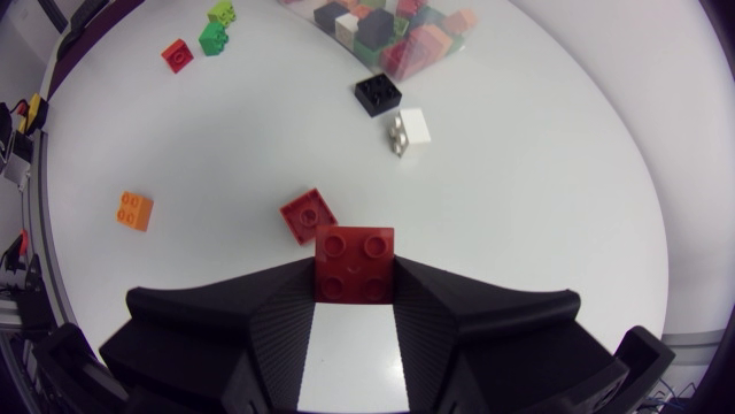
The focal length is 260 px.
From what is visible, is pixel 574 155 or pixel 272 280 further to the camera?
pixel 574 155

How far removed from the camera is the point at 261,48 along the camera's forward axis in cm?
25.6

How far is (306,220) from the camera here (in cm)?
19.0

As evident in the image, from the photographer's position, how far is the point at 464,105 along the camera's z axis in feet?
0.817

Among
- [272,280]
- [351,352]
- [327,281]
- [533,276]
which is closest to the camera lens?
[272,280]

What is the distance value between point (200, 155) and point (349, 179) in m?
0.145

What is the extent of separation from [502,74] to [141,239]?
0.449 metres

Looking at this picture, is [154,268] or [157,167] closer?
[154,268]

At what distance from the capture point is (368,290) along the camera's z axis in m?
0.095

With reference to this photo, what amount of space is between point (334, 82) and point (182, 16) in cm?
31.7

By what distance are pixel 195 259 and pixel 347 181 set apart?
0.149 meters

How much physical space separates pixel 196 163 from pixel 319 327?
0.182m

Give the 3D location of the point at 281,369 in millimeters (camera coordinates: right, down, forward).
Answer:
(-20, 47, 56)

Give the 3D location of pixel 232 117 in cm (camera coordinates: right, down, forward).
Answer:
(-12.2, -7.4, 22.8)

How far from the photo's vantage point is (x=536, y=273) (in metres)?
0.204

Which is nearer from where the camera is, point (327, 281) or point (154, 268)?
point (327, 281)

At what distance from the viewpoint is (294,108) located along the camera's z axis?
234mm

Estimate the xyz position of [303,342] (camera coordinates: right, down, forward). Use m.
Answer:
(-0.019, 0.051, 0.079)

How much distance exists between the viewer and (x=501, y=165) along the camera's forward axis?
9.14 inches

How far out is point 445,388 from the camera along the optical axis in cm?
4.3

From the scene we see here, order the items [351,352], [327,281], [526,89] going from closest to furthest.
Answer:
[327,281] → [351,352] → [526,89]

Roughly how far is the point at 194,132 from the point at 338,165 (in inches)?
5.97

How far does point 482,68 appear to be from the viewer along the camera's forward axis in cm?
26.9
